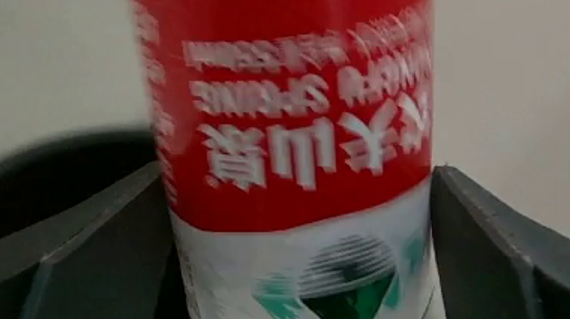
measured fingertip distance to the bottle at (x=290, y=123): 4.2 cm
